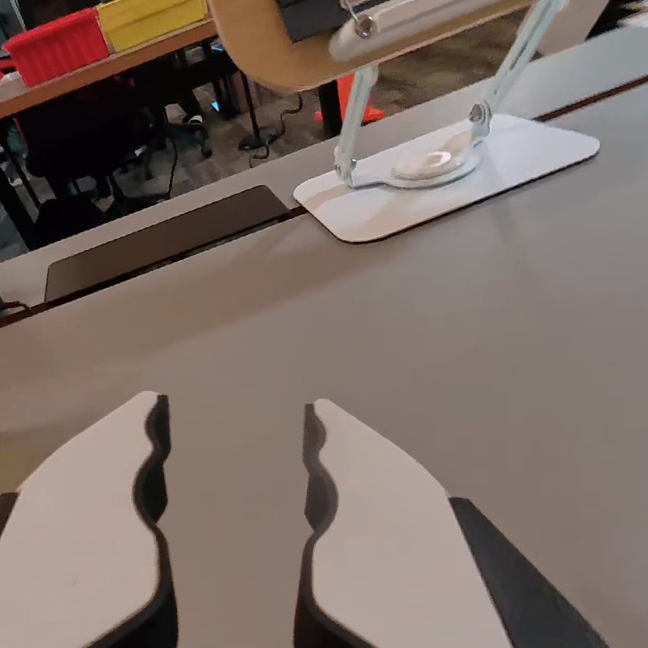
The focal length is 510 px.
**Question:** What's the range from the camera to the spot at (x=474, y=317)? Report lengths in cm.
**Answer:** 33.7 centimeters

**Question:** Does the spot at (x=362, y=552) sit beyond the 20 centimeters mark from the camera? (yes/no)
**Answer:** no

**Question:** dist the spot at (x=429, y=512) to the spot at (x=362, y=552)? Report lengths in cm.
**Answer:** 1.6 centimeters

